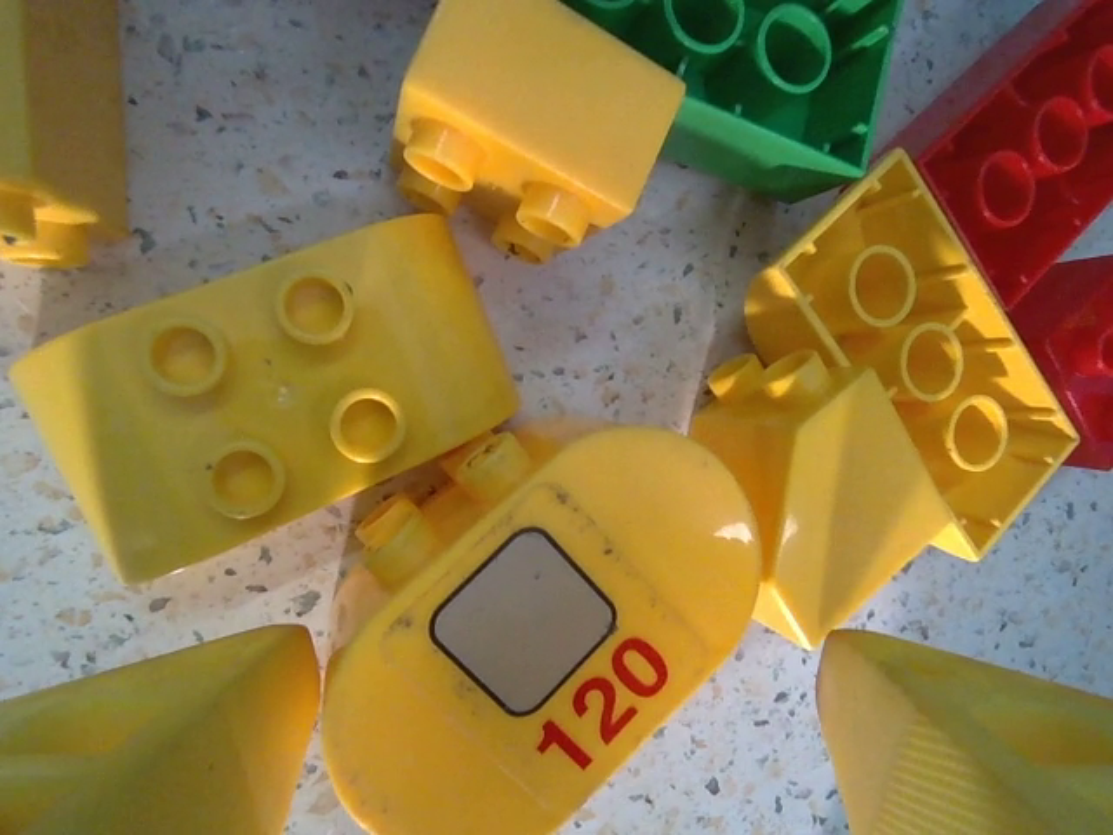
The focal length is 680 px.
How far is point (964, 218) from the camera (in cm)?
11.4
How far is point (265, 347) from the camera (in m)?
0.084
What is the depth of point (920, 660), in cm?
7.8
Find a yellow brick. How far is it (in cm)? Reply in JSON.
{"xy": [206, 416], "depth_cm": 8.2}
